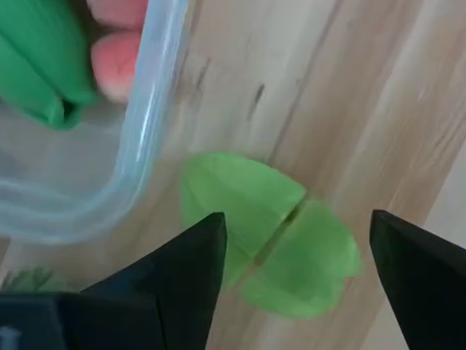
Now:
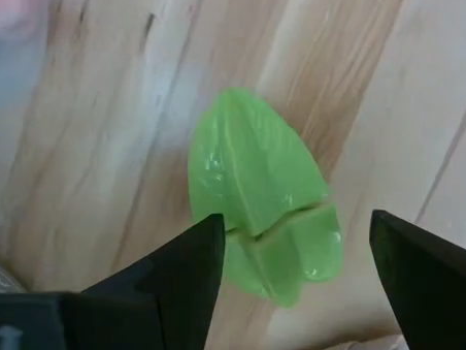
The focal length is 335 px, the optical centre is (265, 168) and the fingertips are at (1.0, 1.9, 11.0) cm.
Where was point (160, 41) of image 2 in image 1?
[269, 108]
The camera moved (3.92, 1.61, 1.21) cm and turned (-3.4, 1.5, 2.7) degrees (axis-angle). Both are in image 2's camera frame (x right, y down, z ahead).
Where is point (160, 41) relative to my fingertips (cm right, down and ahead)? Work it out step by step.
In image 1: (269, 108)
Lens distortion: small
Corrected for the turn = (269, 108) rotated by (3.4, -1.5, -2.7) degrees = (257, 87)
Shift in x = 257 - 160 = 97 px
Pixels from centre = 257 - 265 = -8 px
Depth = (focal length * move right - pixels from centre * move ahead) / shift = (335 * 3.92 - (-8) * 1.21) / 97 = (1313.2 - (-9.68)) / 97 = 1322.88 / 97 = 13.6 cm
Right of the camera = (x - centre x) * depth / focal length = (160 - 265) * 13.6 / 335 = -4.3 cm
Down from the camera = (y - centre y) * depth / focal length = (41 - 168) * 13.6 / 335 = -5.2 cm
Offset = (right, down, depth) - fingertips = (-4.3, -5.2, 13.6) - (1.0, 1.9, 11.0) = (-5.3, -7.1, 2.6) cm
If I closed now, would that point be between the fingertips? no
